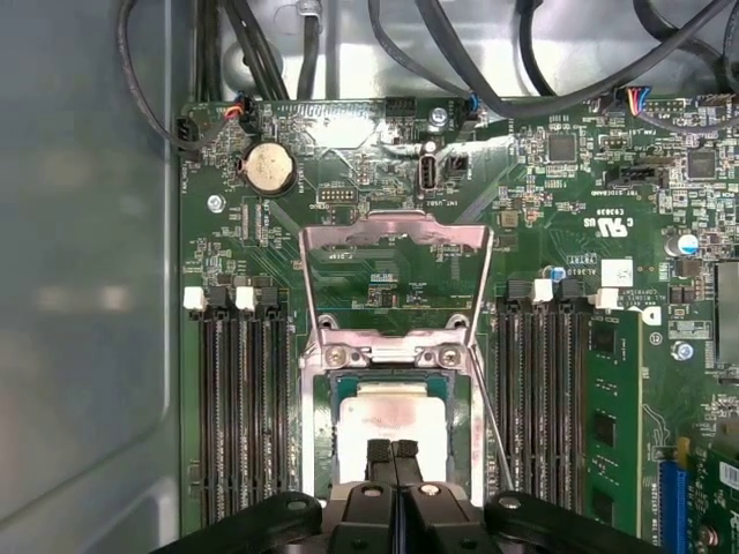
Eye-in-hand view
(1) Please determine whether pixel (172, 165) is closer to the camera than pixel (72, 22).
Solution: No.
(2) Say the depth of pixel (381, 364). No need to be exact.
Solution: 187 mm.
(3) Can you tell how far pixel (304, 173) is from the camera? No need to be exact.
Solution: 194 mm.
